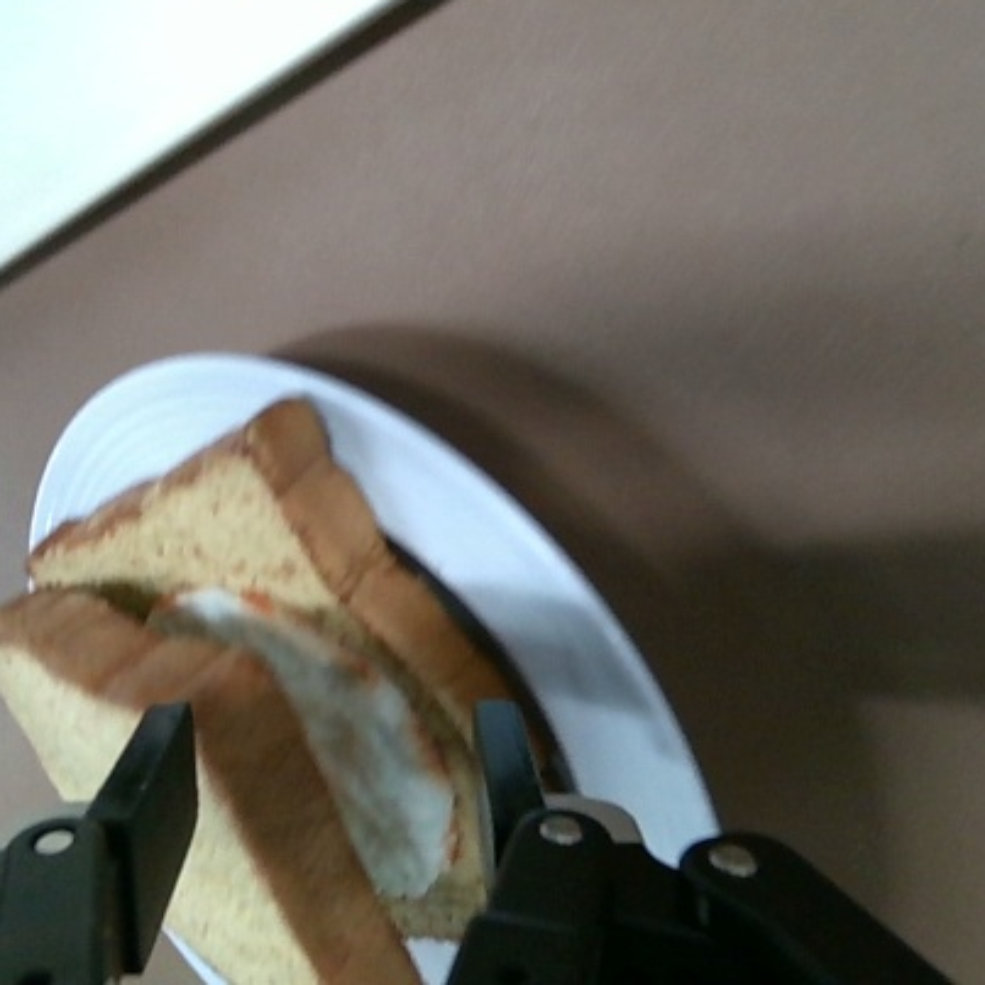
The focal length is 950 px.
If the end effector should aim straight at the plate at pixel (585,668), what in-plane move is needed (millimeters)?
right 46; up 9

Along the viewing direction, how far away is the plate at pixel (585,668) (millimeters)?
175

